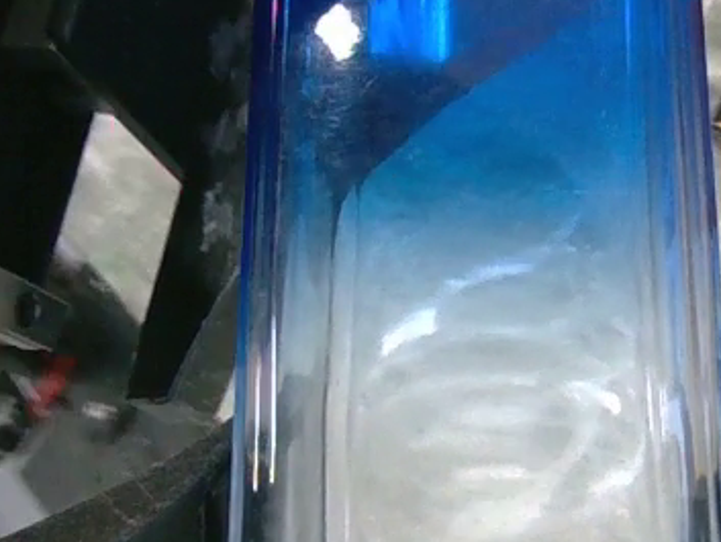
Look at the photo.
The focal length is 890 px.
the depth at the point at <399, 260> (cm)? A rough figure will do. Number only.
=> 11
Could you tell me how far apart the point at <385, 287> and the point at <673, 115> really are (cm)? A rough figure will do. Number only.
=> 4
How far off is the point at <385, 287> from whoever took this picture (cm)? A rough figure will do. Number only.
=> 11
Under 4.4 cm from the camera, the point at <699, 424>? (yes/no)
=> no
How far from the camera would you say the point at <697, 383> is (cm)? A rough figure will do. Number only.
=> 10
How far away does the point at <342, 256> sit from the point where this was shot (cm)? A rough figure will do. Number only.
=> 11
